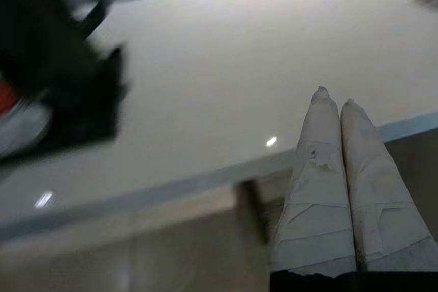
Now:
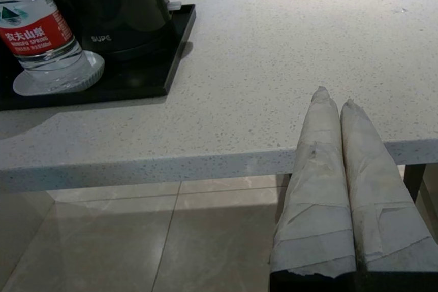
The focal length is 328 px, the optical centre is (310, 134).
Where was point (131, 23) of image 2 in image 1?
[69, 74]
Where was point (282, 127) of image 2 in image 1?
[223, 147]
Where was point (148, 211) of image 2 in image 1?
[106, 241]
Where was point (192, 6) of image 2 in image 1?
[120, 49]
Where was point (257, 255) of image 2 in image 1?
[225, 258]
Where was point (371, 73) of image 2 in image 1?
[290, 88]
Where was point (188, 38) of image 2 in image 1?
[122, 81]
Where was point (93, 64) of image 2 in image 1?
[39, 118]
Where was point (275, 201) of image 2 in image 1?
[231, 206]
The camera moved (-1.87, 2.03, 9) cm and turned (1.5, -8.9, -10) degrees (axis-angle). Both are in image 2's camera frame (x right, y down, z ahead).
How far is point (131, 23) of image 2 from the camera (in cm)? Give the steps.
Match in image 1: (69, 74)
Lens distortion: small
Corrected for the turn = (69, 74) rotated by (-1.5, 8.9, 10) degrees = (152, 55)
Parallax in y = 55 − 23 = 32 px
Pixels from centre = 55 − 134 = -79 px
Depth = (focal length × move down − pixels from centre × move ahead) ÷ parallax = (328 × 2.03 − (-79) × 9) ÷ 32 = (665.84 − (-711)) ÷ 32 = 1376.84 ÷ 32 = 43.0 cm
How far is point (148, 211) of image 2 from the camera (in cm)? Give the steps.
Match in image 1: (106, 241)
Lens distortion: small
Corrected for the turn = (106, 241) rotated by (-1.5, 8.9, 10) degrees = (155, 211)
Parallax in x = 155 − 148 = 7 px, too small to triangulate
Depth by eye ≈ 131.3 cm
